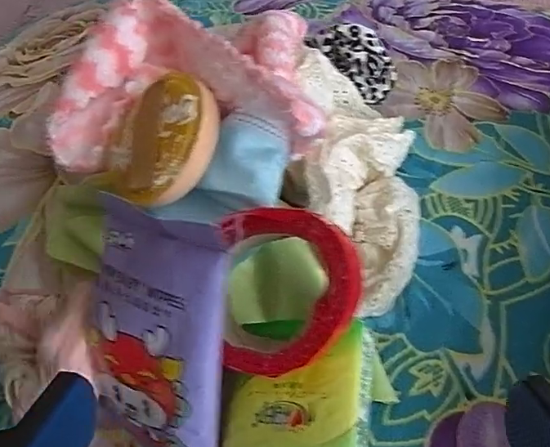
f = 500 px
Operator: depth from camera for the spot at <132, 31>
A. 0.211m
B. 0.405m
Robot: A. 0.211m
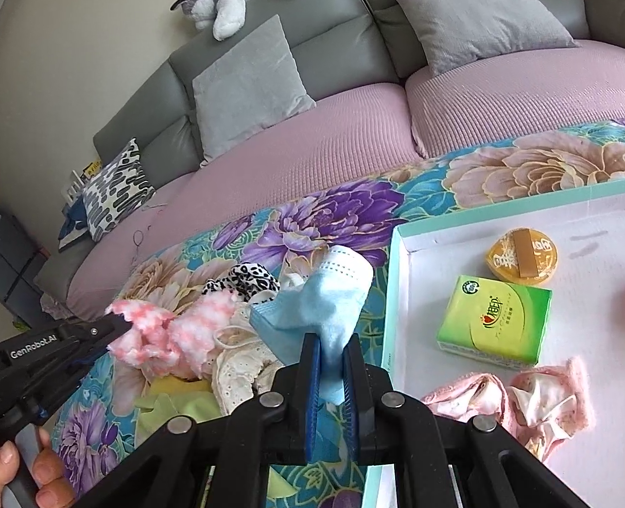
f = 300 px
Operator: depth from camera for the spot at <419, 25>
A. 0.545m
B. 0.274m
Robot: A. 0.545m
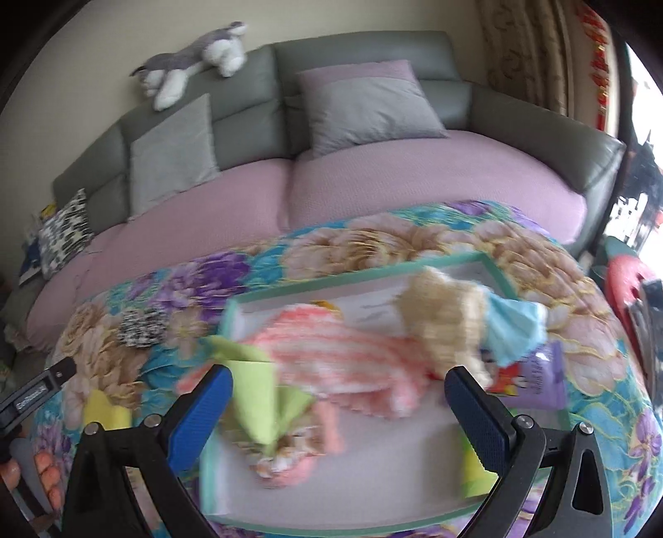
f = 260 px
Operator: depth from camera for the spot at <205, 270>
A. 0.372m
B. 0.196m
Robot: A. 0.372m
